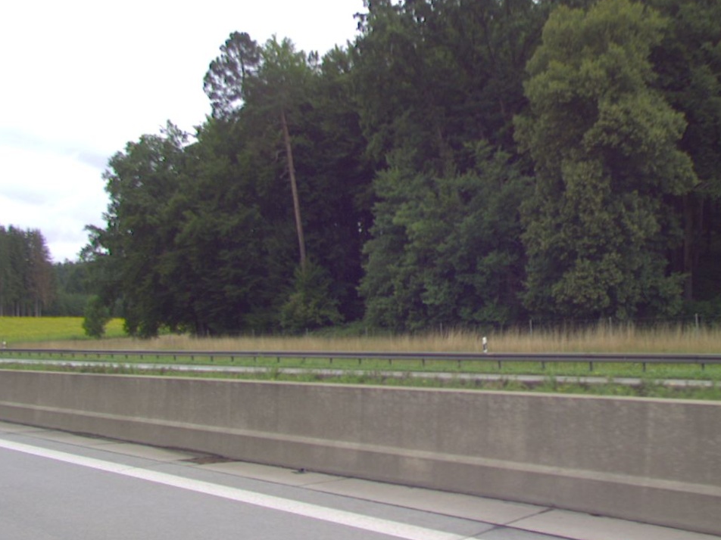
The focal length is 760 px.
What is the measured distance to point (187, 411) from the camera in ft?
34.6

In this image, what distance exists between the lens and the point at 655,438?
5.64 meters

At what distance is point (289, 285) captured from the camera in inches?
3106

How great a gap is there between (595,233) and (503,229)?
7.87 meters

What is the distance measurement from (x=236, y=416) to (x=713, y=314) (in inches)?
1765

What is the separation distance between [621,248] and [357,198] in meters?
43.9

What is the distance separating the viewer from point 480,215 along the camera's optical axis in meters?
45.6

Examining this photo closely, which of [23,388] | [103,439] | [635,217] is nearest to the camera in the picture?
[103,439]

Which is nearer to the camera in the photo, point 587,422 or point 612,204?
point 587,422

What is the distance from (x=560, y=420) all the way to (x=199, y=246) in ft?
249

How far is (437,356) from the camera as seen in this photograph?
30.6 metres

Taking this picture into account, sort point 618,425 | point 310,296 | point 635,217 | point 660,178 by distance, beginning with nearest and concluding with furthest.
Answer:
point 618,425, point 635,217, point 660,178, point 310,296

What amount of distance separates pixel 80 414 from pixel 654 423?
33.1 feet

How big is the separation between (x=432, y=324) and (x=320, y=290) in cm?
3122

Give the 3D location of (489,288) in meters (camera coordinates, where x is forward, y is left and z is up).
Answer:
(44.99, -7.82, -1.08)

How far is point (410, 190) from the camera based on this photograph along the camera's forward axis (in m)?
52.0

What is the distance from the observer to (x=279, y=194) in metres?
78.4

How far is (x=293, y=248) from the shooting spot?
75848mm

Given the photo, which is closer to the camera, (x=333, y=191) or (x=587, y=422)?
(x=587, y=422)

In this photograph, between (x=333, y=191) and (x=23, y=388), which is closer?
(x=23, y=388)

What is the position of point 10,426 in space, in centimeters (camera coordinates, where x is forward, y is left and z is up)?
(1475, 653, -289)

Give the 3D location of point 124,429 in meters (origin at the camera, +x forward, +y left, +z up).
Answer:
(11.63, 3.52, -2.34)

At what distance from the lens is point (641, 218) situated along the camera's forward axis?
38614 millimetres
